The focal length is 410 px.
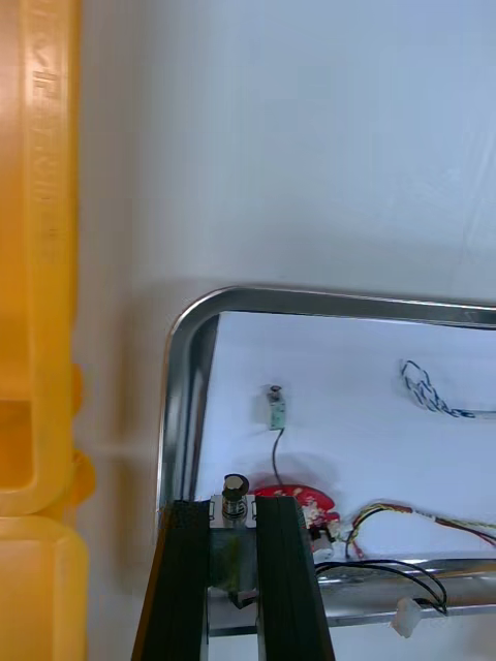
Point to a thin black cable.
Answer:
[405,578]

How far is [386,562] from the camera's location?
330mm

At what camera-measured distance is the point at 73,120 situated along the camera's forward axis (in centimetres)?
13.4

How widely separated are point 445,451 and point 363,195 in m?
0.200

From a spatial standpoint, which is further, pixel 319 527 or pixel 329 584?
pixel 329 584

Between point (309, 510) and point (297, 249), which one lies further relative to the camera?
point (309, 510)

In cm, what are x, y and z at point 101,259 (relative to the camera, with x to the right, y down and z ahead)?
(-7.3, -3.2, 21.7)

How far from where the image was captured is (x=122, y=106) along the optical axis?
194 mm

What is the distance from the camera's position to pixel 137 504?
0.274 meters

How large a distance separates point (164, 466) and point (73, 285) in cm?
12.9

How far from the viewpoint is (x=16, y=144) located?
0.190 meters

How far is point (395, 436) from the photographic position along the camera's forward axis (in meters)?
0.285

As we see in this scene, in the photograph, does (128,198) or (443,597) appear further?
(443,597)

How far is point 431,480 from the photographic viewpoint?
305 mm

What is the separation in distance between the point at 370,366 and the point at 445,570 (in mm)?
216

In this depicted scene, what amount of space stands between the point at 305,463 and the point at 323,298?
13.1 centimetres

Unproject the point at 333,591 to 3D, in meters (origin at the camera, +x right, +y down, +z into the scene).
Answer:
(0.074, 0.211, 0.313)

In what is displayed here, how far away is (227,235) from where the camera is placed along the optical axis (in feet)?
0.728
